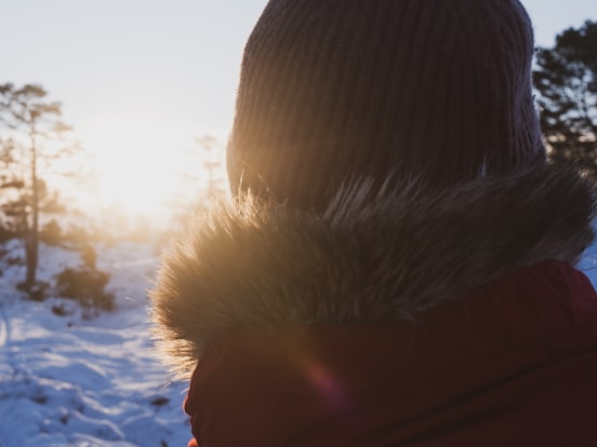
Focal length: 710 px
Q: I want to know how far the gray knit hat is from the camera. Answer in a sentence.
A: The camera depth at the gray knit hat is 0.482 metres.
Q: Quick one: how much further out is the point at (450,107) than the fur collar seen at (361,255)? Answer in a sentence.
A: Along the optical axis, the point at (450,107) is offset behind the fur collar seen at (361,255) by 0.071 metres.
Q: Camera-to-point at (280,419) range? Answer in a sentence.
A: The photo places the point at (280,419) at a depth of 0.390 metres.
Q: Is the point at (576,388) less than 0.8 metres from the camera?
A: Yes.
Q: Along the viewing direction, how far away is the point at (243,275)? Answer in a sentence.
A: Relative to the camera, the point at (243,275) sits at a depth of 0.428 metres.
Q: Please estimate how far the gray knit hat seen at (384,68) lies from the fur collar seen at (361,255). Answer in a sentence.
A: The distance separating the gray knit hat seen at (384,68) and the fur collar seen at (361,255) is roughly 0.151 metres.
